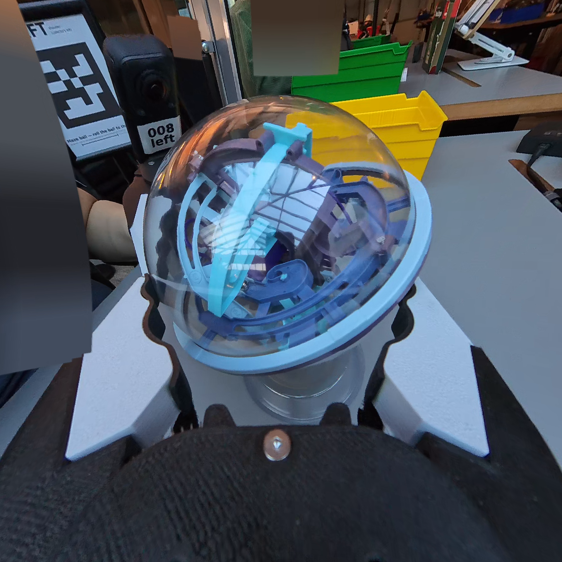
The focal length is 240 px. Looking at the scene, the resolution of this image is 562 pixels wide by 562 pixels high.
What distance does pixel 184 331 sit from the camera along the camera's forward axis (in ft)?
0.37

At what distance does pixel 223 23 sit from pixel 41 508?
31.78 inches

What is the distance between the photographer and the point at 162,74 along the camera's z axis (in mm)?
176

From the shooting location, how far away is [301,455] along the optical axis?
49mm

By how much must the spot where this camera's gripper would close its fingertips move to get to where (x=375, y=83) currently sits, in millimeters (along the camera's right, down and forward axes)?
(240, -489, 445)

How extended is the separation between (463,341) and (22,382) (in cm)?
39.0

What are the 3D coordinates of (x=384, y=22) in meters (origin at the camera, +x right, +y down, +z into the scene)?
(1.472, -3.669, 3.345)

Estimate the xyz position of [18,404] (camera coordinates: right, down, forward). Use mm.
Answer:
(-257, 121, 231)

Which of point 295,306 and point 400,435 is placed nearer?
point 400,435

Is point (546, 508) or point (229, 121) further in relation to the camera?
point (229, 121)

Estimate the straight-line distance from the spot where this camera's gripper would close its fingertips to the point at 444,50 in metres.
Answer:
1.08

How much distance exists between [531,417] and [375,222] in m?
0.19

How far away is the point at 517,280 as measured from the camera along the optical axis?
245mm

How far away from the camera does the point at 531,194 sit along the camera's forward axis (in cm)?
34.5

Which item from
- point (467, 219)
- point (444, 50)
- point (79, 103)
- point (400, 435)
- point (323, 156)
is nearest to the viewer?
point (400, 435)

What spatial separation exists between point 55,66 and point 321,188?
888mm

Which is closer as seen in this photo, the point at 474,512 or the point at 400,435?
the point at 474,512

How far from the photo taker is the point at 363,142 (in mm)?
113

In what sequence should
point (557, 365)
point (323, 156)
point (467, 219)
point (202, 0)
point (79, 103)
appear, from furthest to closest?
point (79, 103) → point (202, 0) → point (467, 219) → point (557, 365) → point (323, 156)

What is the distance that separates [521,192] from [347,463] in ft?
1.60

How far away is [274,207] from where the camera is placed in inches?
3.93

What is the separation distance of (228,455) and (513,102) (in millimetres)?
783

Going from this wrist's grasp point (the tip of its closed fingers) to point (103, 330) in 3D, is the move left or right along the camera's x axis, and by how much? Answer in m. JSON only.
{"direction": "left", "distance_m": 0.062}

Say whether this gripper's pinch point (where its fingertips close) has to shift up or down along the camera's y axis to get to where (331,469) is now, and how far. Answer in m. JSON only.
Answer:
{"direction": "down", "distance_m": 0.050}

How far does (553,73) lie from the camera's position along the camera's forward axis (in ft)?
9.76

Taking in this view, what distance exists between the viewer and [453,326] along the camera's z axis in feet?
0.28

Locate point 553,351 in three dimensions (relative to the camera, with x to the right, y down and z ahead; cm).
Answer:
(22.3, 5.8, 19.3)
